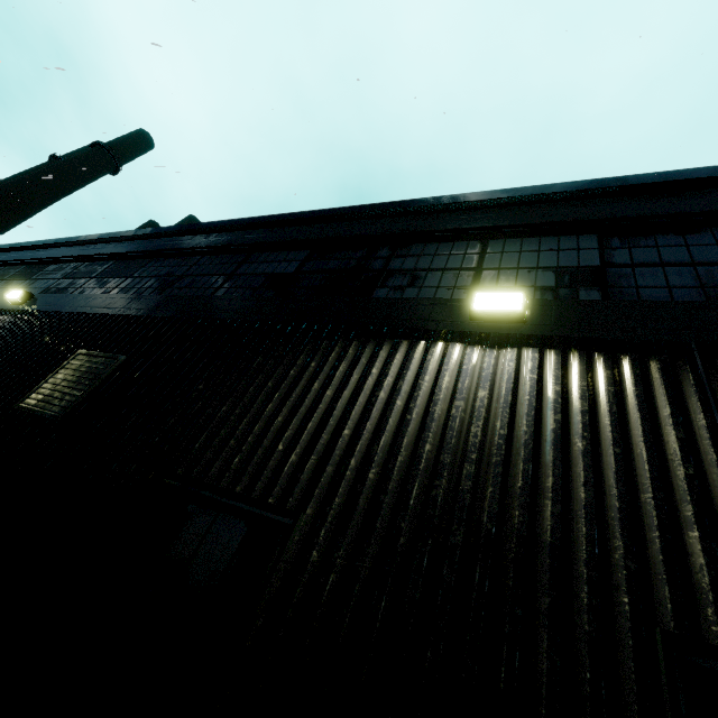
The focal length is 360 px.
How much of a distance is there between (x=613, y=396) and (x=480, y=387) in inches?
34.5

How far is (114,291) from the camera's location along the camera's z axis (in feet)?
22.0

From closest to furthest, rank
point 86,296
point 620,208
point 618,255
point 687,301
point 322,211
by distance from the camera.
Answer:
1. point 687,301
2. point 618,255
3. point 620,208
4. point 322,211
5. point 86,296

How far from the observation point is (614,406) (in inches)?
96.4

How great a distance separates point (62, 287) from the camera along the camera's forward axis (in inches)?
299

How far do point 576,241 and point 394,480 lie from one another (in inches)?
139

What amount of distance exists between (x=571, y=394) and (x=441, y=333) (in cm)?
121

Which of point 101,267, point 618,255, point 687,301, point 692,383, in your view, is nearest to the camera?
point 692,383

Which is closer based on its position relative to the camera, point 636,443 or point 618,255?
point 636,443

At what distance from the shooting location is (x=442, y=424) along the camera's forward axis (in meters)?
2.70

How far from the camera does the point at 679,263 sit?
11.3ft

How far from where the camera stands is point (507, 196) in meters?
4.75

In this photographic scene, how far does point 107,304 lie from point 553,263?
664 centimetres

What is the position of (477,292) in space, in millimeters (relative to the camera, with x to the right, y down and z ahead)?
(1123, -633, 3406)

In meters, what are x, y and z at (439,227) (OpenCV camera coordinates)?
(1.09, -1.80, 4.90)

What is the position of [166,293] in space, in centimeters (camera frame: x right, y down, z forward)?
(-323, -110, 603)

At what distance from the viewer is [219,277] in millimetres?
5930

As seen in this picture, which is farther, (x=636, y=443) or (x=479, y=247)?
(x=479, y=247)

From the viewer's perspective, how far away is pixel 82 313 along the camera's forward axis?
596cm

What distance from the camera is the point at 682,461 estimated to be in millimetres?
2104

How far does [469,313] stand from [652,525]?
2.03 m

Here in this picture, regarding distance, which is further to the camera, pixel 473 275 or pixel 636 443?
pixel 473 275

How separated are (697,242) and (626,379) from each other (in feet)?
7.29
